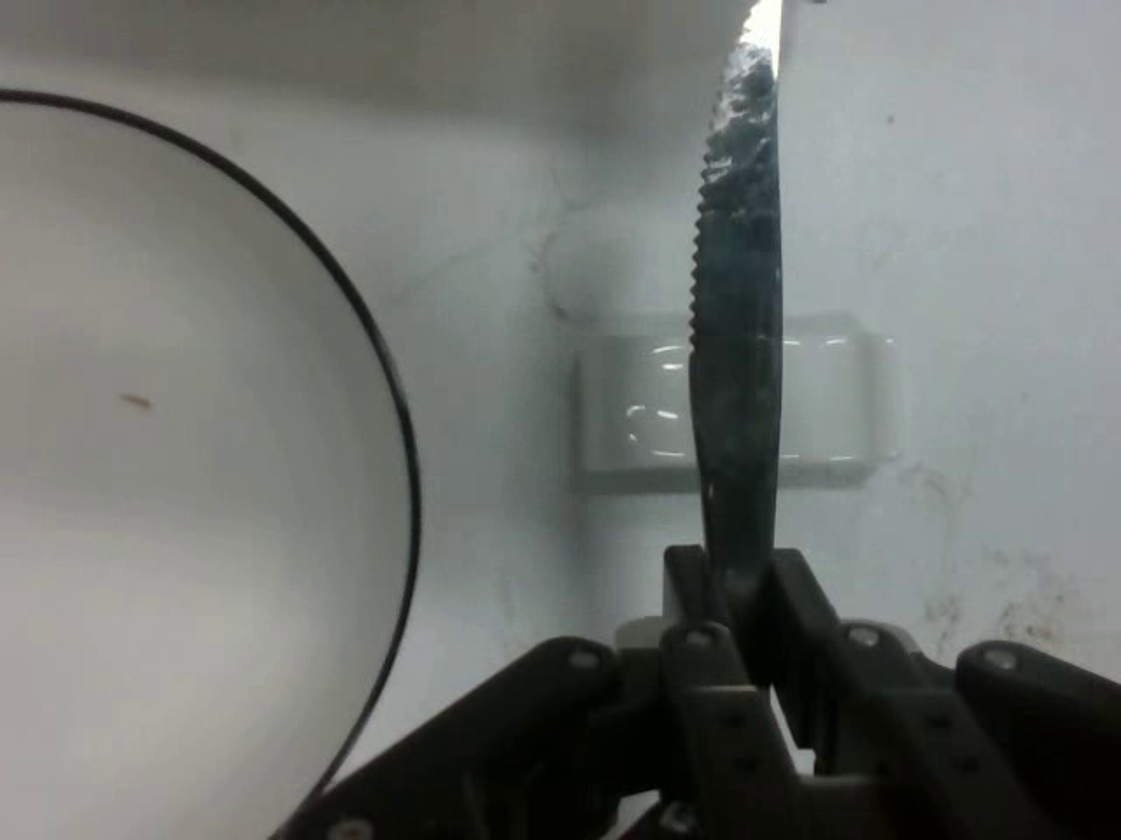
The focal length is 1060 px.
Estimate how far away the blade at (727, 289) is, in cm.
17.3
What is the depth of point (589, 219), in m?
0.275
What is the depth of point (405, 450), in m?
0.249
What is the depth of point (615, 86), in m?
0.279
